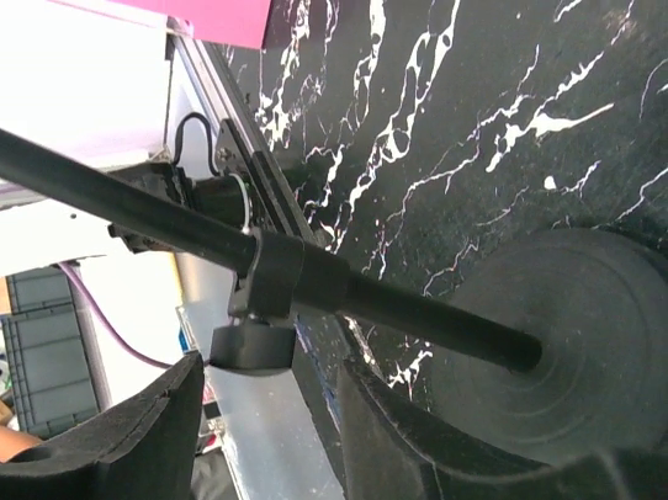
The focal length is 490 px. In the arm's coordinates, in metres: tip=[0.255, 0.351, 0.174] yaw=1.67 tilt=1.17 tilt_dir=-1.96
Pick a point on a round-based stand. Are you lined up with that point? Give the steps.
Round-based stand: pixel (584, 290)
Going straight down, the gripper lands at: (414, 328)
Gap right in the image ≈ 0.016 m
Gap up in the image ≈ 0.008 m
Image right, in the arm's axes = (cos(yaw), sin(yaw)) = (cos(1.67), sin(1.67)) = (-0.099, 0.995)
Image up, in the arm's axes = (-sin(yaw), cos(yaw)) = (-0.995, -0.099)
Move = gap right · image right + gap up · image up = 0.016 · (-0.099, 0.995) + 0.008 · (-0.995, -0.099) = (-0.010, 0.015) m
New position = tip + move = (0.255, 0.351) + (-0.010, 0.015) = (0.245, 0.366) m
Distance to move = √((-0.010)² + 0.015²) = 0.018 m
Lined up (within 0.02 m)? 0.018 < 0.02, so yes
